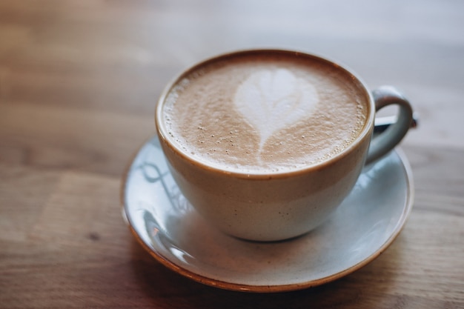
the cappuccino cup seen at (x=273, y=138) span across (cm)	9.5
the white ceramic cup seen at (x=282, y=190) physical width (cm)	11.0
